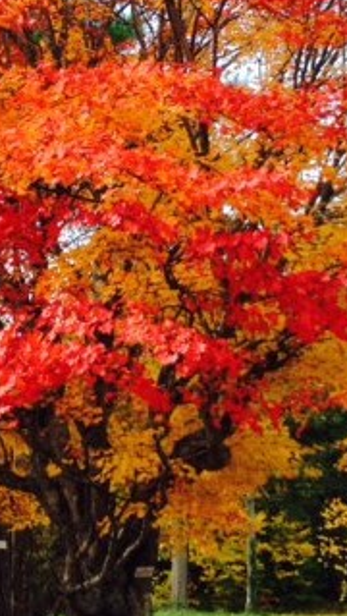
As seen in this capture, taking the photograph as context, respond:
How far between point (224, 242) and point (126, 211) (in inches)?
28.5

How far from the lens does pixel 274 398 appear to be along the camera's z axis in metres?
11.6

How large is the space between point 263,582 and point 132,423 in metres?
22.0

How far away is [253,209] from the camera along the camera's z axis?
304 inches

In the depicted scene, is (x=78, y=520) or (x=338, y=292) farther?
(x=78, y=520)

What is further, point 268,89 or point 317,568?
point 317,568

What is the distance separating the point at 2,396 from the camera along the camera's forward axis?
8546 millimetres

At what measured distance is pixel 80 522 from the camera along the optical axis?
11.8 meters

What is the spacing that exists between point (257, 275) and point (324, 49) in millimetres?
2714

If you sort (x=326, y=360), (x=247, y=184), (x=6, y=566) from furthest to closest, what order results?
(x=6, y=566)
(x=326, y=360)
(x=247, y=184)

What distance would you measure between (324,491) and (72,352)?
88.6 ft

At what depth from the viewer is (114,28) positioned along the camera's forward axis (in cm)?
1235

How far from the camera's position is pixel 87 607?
11881mm

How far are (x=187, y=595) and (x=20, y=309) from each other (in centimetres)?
2345

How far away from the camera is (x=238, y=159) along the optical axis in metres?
9.36

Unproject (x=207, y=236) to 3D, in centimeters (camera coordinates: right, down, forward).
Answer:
(23, -49, 796)

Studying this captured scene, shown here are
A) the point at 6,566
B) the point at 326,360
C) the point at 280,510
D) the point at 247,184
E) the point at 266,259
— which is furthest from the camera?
the point at 280,510

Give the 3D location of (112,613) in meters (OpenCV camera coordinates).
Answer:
(-0.61, 3.07, 12.04)

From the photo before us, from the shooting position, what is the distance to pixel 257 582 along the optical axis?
30.7 metres

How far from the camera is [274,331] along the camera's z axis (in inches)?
393

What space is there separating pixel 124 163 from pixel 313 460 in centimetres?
2755

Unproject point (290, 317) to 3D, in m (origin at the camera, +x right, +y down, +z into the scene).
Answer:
(0.89, 0.07, 8.83)

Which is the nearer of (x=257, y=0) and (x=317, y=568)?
(x=257, y=0)
